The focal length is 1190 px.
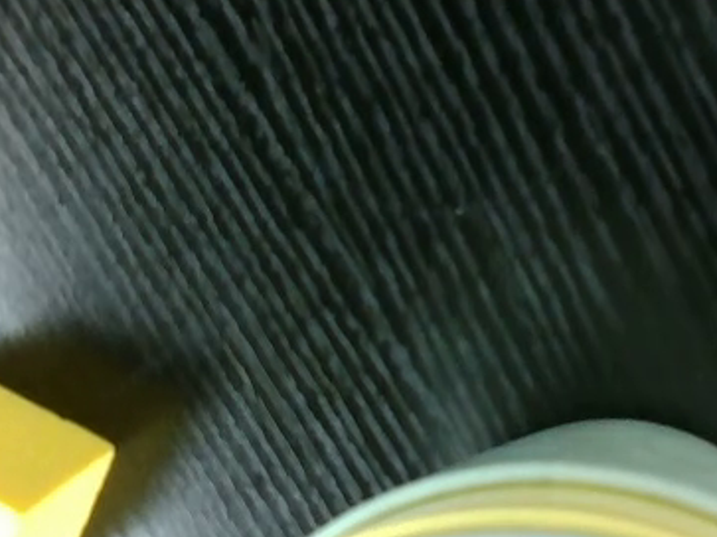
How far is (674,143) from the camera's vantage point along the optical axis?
18.3 centimetres

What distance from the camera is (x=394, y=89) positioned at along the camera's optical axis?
0.19 metres

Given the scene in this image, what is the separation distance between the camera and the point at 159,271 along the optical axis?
7.98 inches

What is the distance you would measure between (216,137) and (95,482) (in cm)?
6.4

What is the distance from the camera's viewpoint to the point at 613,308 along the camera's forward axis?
189 mm

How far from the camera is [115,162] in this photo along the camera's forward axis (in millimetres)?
201

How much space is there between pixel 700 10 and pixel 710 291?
4.2 cm

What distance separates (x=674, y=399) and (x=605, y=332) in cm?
1.5

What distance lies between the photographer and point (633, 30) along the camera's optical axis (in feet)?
0.60

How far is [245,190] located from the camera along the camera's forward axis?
7.77 inches

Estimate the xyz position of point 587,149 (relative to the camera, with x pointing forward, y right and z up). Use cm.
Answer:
(18.6, 3.5, 1.8)

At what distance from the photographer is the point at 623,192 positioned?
7.31 inches

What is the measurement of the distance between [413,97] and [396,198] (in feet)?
0.05

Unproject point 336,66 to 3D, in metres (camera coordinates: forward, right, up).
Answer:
(0.191, -0.003, 0.032)

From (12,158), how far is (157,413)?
50 mm

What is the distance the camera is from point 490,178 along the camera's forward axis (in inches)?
7.45

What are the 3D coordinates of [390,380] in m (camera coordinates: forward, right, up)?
(0.198, 0.005, -0.019)

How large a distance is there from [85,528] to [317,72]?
0.300ft
